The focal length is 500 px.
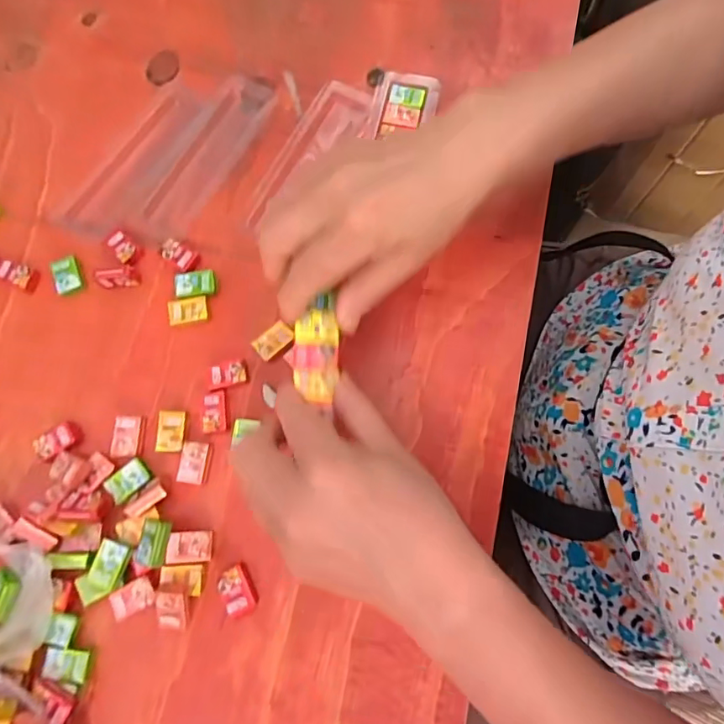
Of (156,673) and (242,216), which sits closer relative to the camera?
(156,673)

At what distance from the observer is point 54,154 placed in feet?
1.275

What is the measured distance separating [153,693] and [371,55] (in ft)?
1.486

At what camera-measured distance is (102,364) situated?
1.148ft

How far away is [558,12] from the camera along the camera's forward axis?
1.224 ft

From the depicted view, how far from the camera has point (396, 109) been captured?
0.360 meters

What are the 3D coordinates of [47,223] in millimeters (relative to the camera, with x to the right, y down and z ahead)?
(-221, -98, 375)

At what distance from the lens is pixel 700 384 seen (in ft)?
0.750

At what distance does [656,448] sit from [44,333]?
1.259 ft

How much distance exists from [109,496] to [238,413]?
3.55 inches

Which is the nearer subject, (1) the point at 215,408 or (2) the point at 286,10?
(1) the point at 215,408

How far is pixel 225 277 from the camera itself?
0.355m

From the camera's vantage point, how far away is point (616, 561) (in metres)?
0.318

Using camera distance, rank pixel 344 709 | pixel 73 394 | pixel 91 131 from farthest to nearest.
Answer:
pixel 91 131 → pixel 73 394 → pixel 344 709

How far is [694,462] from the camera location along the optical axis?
0.733ft

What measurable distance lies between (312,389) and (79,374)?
0.172m

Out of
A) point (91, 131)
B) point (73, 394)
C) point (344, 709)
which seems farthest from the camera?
point (91, 131)

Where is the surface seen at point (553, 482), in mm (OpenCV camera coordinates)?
(140, 88, 356)

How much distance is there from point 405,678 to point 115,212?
359 millimetres

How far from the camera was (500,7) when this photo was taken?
0.382m

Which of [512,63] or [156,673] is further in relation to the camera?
[512,63]

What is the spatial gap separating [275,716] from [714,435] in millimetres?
278

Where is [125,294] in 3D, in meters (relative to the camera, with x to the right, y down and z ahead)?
(-0.160, -0.047, 0.358)
